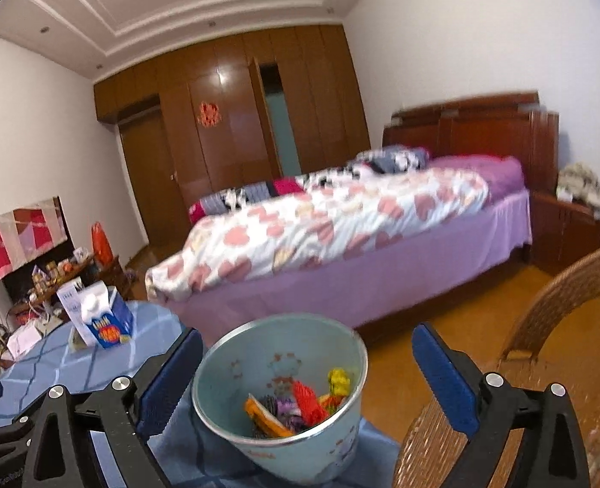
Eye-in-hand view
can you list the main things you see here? there's a bed with a patterned quilt, a big brown wardrobe, a pale bucket with colorful items in it, a blue checked cloth, a woven chair, a tissue pack and two gripper fingers.
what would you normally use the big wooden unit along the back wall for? it's a wardrobe, so it's normally used for storing clothes and bedding.
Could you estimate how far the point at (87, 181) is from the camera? It's roughly 7.5 feet from the lens.
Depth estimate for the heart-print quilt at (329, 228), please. 2.9 feet.
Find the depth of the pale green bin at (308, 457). 0.7 feet from the camera.
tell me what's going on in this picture a gripper is held over a pale bucket of colorful wrappers on a blue cloth, in a bedroom with a bed and a wooden wardrobe behind it.
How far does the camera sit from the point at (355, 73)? 10.6 feet.
